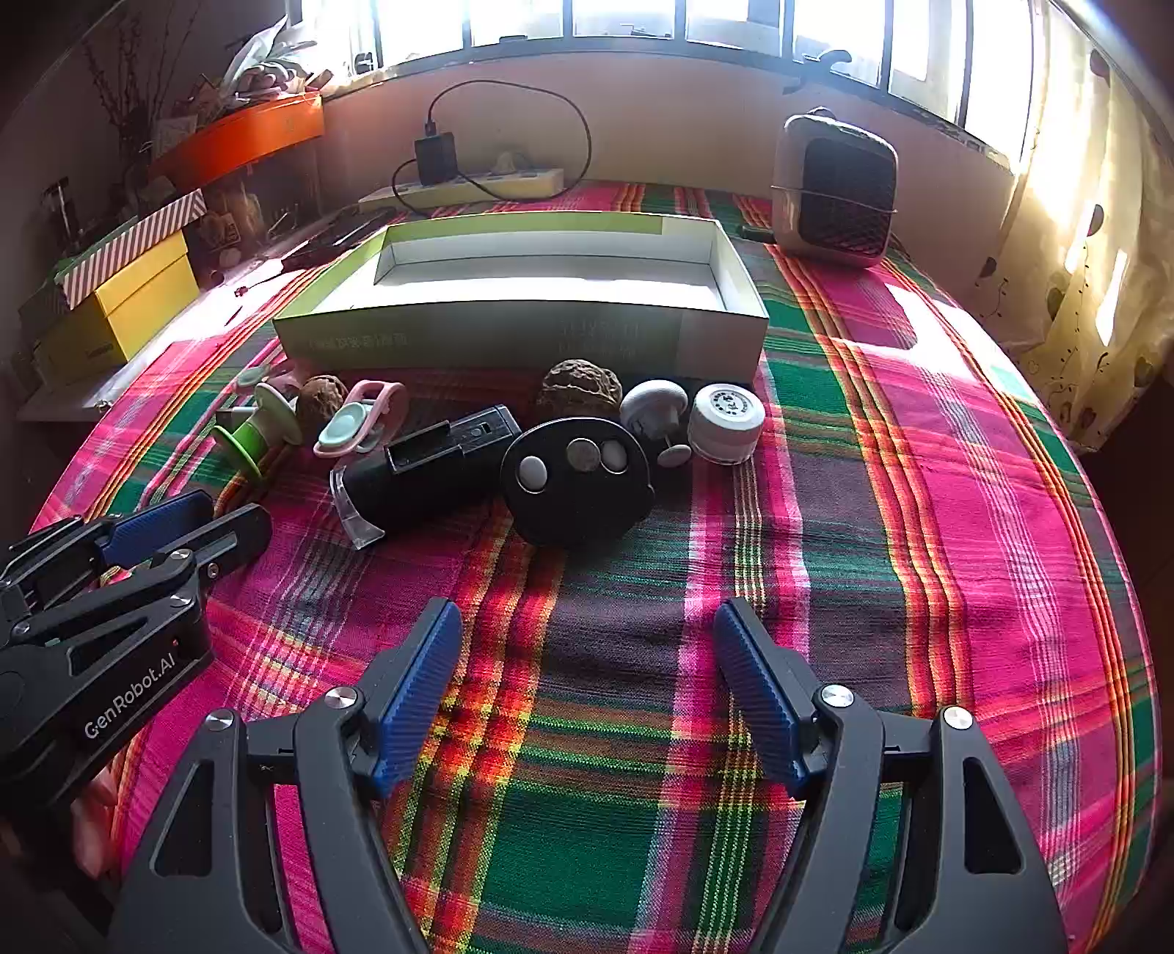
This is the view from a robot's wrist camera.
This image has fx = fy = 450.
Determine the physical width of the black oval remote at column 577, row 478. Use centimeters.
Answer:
Approximately 4.6 cm.
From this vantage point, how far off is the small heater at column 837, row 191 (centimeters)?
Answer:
Approximately 26.1 cm.
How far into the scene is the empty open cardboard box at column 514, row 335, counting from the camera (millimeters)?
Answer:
Approximately 187 mm.
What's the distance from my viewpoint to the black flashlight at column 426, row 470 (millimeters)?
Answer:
Approximately 135 mm.
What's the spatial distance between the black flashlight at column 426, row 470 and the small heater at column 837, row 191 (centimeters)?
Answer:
Approximately 36.9 cm.
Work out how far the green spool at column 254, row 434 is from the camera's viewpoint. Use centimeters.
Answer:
Approximately 14.6 cm.
